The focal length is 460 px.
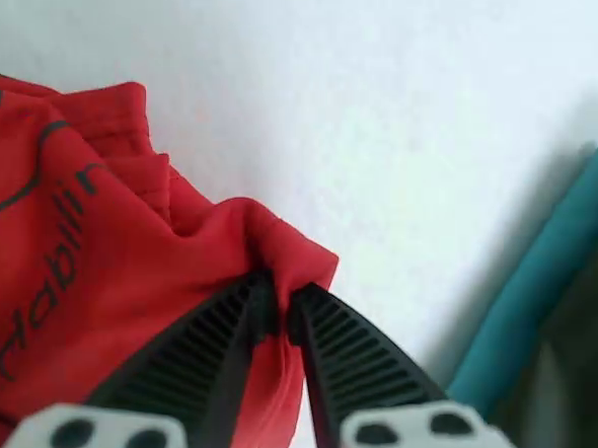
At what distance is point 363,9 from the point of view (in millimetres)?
162

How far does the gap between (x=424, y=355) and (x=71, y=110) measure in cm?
15.8

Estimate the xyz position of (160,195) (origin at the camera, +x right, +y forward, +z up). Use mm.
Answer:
(-45, 150, 9)

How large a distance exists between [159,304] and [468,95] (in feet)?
0.434

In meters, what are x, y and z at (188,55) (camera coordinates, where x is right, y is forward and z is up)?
(-0.039, 0.161, 0.059)

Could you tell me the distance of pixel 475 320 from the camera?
185 millimetres

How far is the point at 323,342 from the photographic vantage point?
10.0cm

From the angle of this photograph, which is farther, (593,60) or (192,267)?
(593,60)

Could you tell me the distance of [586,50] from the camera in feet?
0.557

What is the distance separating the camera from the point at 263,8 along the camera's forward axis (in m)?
0.160

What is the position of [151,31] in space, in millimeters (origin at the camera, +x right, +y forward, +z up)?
(-51, 159, 67)

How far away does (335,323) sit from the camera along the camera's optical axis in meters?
0.106

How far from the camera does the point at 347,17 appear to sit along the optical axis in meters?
0.163

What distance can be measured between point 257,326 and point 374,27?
0.113 metres

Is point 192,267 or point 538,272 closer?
point 192,267

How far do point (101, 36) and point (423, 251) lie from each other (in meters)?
0.141

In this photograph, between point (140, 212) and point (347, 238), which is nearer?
point (140, 212)

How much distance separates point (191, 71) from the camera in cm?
16.2

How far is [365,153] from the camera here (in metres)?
0.171

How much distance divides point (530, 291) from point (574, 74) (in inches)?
3.27

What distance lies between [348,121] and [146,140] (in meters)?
0.072
